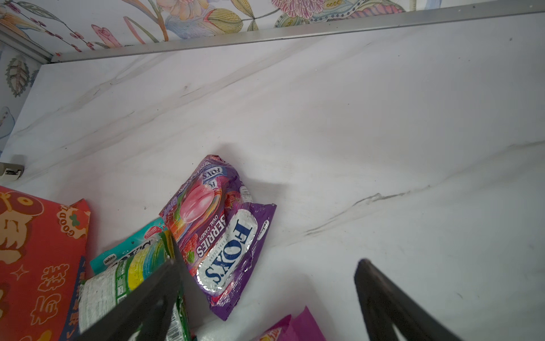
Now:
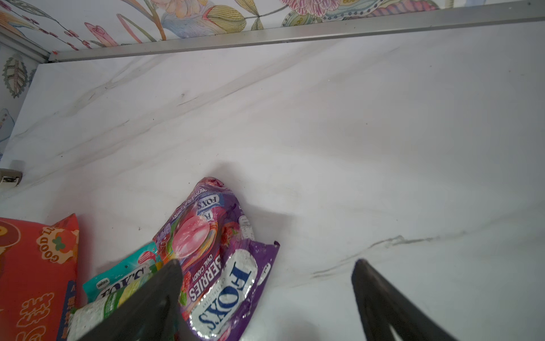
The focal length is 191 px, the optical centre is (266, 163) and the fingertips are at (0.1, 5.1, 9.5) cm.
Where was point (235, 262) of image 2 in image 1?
[238, 220]
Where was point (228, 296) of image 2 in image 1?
[232, 248]
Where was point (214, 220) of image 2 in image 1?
[218, 187]
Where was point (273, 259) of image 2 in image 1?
[271, 217]
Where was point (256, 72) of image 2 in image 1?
[252, 65]
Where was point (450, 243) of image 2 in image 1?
[419, 196]
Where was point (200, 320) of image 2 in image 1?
[206, 274]
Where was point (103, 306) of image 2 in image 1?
[114, 272]
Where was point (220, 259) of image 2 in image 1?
[225, 218]
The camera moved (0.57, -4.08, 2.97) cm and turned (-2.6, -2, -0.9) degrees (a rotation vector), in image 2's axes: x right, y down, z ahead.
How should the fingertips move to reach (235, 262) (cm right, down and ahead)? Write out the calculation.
Match in image 1: (238, 220)
Lens distortion: small
Without the rotation = (238, 220) rotated by (2.6, 2, 0.9) degrees = (244, 210)
Parallax in y = 210 - 262 = -52 px
Pixels from centre = 210 - 163 = 47 px
Depth = (focal length * move down - pixels from centre * move ahead) / parallax = (191 * (-4.08) - 47 * 2.97) / (-52) = (-779.28 - 139.59) / (-52) = -918.87 / (-52) = 17.7 cm
Right of the camera ~ -2.8 cm
Down from the camera ~ 8.6 cm
From the fingertips = (right, down, depth) - fingertips = (-2.8, 8.6, 17.7) - (0.1, 5.1, 9.5) = (-2.9, 3.5, 8.2) cm
Between the fingers? no
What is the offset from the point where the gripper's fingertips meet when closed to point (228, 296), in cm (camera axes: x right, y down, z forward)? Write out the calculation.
Match in image 1: (232, 248)
Lens distortion: small
Without the rotation = (232, 248) rotated by (2.6, 2, 0.9) degrees = (238, 237)
Parallax in y = 237 - 296 = -59 px
Pixels from centre = 237 - 163 = 74 px
Depth = (focal length * move down - pixels from centre * move ahead) / parallax = (191 * (-4.08) - 74 * 2.97) / (-59) = (-779.28 - 219.78) / (-59) = -999.06 / (-59) = 16.9 cm
Right of the camera ~ -3.4 cm
Down from the camera ~ 11.0 cm
From the fingertips = (right, down, depth) - fingertips = (-3.4, 11.0, 16.9) - (0.1, 5.1, 9.5) = (-3.5, 5.9, 7.4) cm
Between the fingers? no
